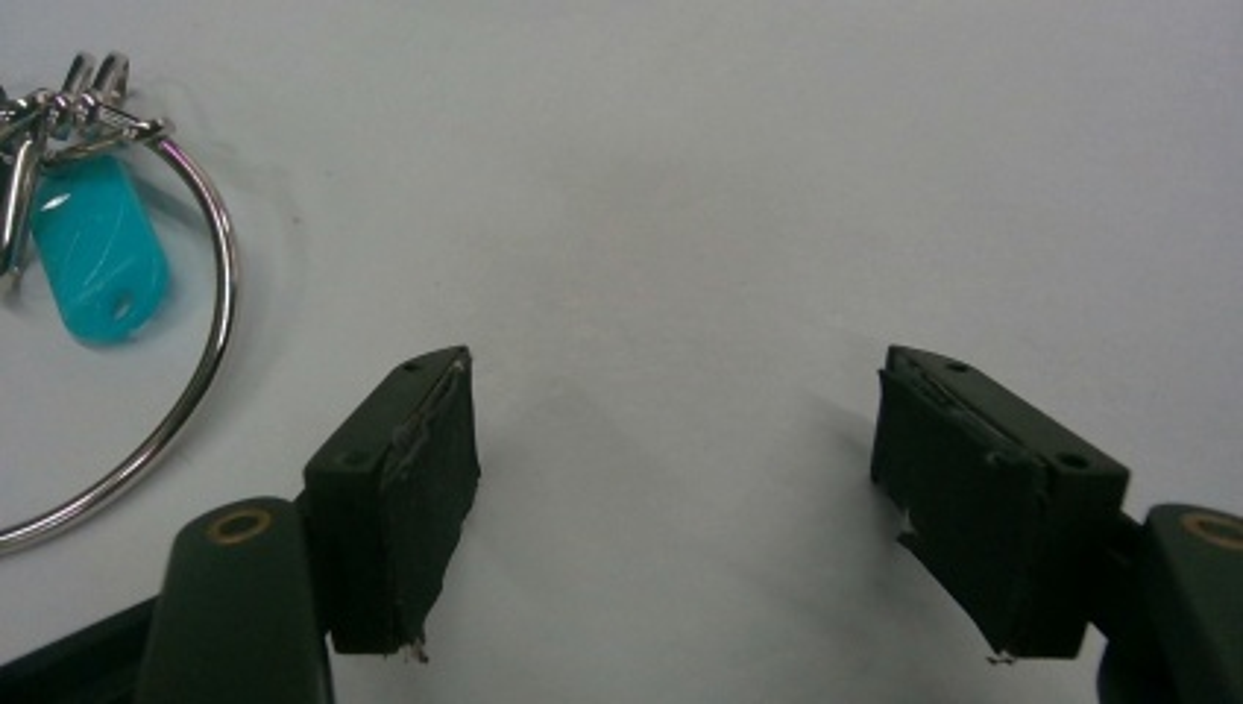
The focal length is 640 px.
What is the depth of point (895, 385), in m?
0.09
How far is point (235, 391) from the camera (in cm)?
11.3
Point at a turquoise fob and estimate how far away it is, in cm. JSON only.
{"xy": [101, 253], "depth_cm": 12.0}
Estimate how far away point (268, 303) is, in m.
0.12
